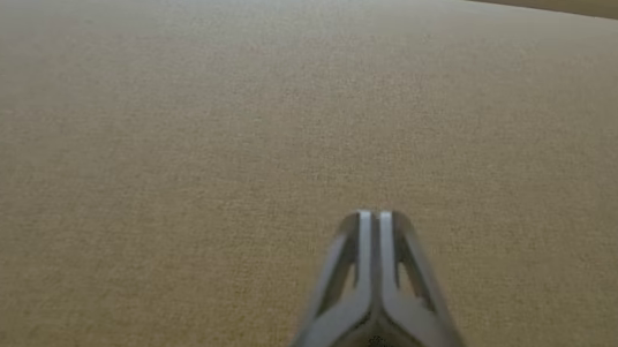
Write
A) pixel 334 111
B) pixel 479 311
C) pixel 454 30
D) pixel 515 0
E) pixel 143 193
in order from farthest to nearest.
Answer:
pixel 515 0
pixel 454 30
pixel 334 111
pixel 143 193
pixel 479 311

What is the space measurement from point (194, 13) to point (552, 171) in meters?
0.28

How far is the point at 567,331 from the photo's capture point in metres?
0.22

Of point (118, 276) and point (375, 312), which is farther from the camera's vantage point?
point (118, 276)

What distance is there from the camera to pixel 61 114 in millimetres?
309

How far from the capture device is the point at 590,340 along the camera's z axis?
0.716ft

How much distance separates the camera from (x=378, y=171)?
11.12 inches

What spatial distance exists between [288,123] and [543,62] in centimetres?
20.3

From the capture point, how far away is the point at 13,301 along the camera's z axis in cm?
22.0

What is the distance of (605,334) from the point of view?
0.722ft

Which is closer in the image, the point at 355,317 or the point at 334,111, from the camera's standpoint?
the point at 355,317

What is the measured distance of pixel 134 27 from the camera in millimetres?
398

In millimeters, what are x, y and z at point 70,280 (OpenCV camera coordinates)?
(-91, 42, 228)

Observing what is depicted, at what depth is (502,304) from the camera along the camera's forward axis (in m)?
0.23

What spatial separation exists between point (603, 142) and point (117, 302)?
0.27 meters

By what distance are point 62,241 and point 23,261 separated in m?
0.02

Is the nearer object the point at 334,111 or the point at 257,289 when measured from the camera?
the point at 257,289

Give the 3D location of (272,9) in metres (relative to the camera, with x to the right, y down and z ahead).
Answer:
(-0.027, -0.125, 0.437)

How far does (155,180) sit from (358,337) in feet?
0.69

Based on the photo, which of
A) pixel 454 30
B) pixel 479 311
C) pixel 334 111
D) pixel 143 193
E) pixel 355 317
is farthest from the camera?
pixel 454 30

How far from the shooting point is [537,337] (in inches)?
8.60

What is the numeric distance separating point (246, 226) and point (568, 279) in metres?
0.14

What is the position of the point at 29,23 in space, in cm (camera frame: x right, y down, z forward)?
(-19.0, -10.2, 40.5)
